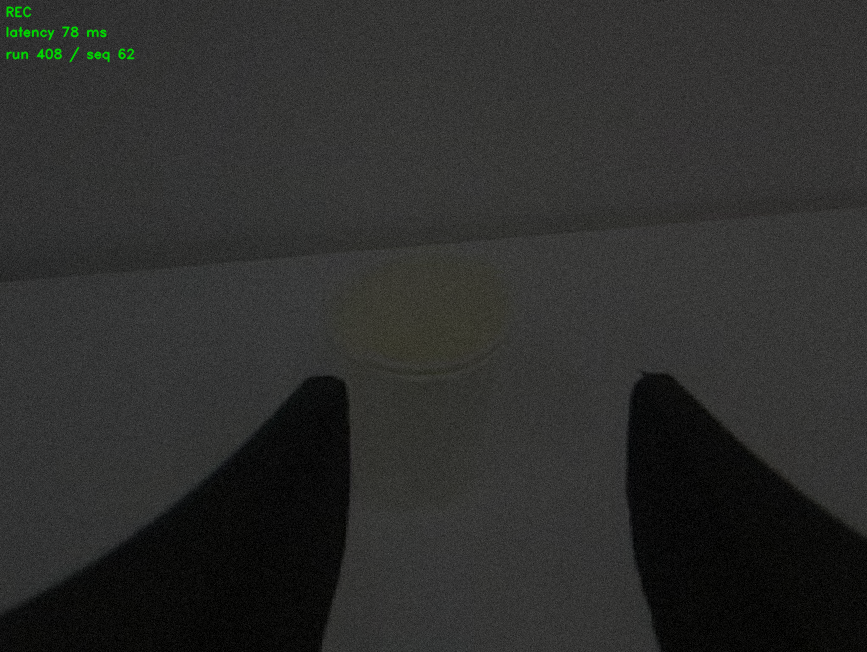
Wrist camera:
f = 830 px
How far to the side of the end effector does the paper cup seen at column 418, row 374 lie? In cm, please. Left 2.2 cm.
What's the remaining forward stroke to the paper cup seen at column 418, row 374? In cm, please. About 14.8 cm.
